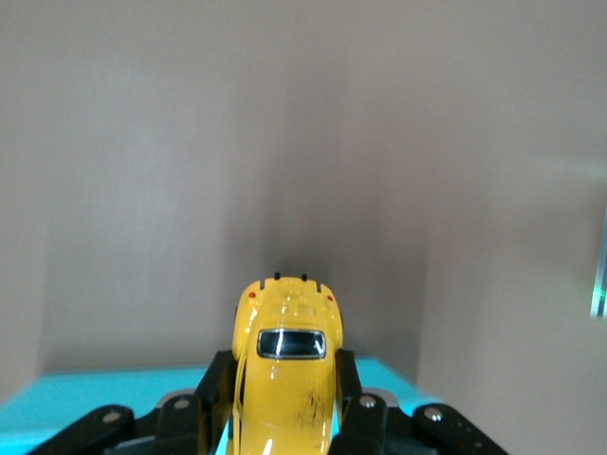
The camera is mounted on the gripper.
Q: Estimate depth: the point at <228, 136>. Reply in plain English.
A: The depth of the point at <228, 136> is 12.4 in.
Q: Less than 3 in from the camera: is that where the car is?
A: No.
